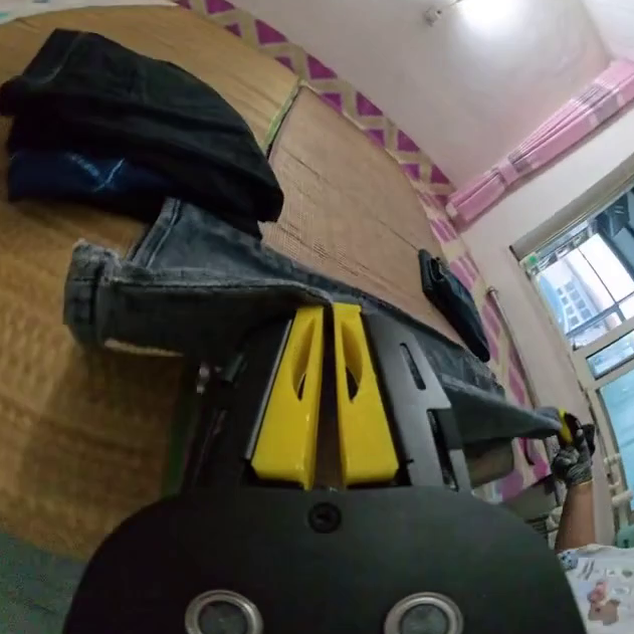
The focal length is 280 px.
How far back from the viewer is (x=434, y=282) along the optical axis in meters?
0.82

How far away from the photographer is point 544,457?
2.943ft

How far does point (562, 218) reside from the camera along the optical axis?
134.7 cm

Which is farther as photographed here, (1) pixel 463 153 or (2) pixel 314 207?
(1) pixel 463 153

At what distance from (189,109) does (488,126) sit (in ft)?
7.20

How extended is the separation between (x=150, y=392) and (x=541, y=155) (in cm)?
240.1

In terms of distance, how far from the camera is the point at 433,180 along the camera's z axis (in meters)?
2.01

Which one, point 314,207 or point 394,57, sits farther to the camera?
point 394,57

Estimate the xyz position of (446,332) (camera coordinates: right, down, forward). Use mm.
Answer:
(372, 46, 763)

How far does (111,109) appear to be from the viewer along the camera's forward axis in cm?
20.6

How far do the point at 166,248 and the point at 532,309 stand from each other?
1805mm

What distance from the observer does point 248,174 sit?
352mm

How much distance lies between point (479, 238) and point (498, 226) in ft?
0.56

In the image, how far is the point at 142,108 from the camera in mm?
235

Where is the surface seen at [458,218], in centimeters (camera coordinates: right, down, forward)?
(112.6, -77.7, 199.6)

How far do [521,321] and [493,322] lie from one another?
0.30 m

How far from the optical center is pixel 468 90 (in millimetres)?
1363

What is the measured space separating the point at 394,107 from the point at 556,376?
1953mm

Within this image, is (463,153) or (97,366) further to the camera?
(463,153)

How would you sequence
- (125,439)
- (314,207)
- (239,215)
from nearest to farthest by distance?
(125,439), (239,215), (314,207)

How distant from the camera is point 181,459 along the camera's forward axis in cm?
21.7

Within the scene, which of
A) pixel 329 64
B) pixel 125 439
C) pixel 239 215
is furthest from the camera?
pixel 329 64

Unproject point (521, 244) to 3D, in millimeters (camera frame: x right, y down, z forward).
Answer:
(1369, -471, 1551)
